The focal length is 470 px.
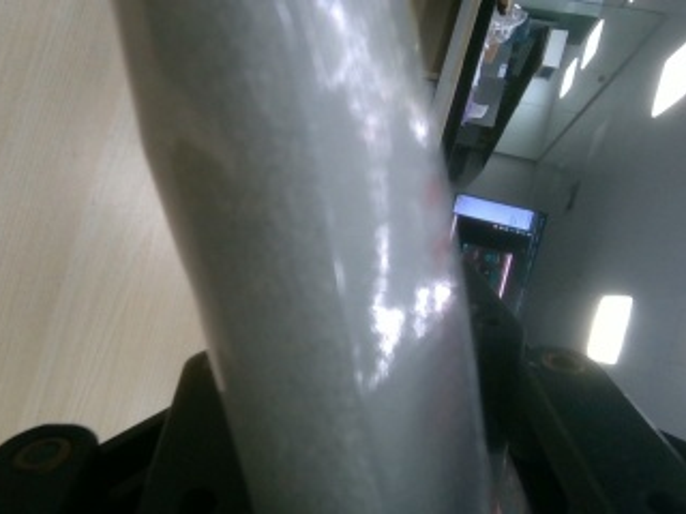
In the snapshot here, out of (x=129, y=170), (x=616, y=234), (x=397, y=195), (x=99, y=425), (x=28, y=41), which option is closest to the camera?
(x=397, y=195)

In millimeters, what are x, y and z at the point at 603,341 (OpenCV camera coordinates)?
(1757, 572, 3218)

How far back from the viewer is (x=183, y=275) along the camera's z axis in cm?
37.5

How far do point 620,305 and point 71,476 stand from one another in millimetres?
3632

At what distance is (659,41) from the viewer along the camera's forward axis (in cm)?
327.6

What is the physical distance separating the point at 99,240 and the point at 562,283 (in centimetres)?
379.4

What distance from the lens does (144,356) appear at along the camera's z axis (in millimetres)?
350

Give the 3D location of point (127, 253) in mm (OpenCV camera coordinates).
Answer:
(-138, -2, 292)

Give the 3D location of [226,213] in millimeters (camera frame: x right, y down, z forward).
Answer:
(-14, -5, 56)

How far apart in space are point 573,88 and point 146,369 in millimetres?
4018

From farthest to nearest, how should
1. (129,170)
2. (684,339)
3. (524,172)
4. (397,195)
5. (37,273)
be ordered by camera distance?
(524,172) > (684,339) > (129,170) > (37,273) > (397,195)

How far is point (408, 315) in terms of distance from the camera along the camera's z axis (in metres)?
0.06

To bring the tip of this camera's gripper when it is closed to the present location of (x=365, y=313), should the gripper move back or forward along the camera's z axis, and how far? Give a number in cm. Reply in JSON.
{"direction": "back", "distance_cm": 5.3}

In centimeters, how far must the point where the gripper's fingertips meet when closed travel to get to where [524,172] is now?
389.4

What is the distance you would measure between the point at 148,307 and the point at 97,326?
56 mm

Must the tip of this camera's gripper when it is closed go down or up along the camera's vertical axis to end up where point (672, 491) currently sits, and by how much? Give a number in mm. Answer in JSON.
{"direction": "down", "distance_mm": 20}

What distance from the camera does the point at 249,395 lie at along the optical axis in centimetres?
6.0

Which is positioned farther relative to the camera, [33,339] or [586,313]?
[586,313]

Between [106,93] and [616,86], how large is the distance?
4.04m

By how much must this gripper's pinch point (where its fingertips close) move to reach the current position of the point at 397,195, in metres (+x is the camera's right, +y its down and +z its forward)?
(0.004, -0.014, -0.051)

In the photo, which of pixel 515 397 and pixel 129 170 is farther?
pixel 129 170

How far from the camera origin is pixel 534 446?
0.07 metres

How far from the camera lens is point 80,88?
8.56 inches

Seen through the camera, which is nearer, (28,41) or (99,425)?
(28,41)

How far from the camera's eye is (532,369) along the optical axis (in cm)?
7.3

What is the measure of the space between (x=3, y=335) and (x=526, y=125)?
3941mm

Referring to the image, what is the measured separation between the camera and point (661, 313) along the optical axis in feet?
9.48
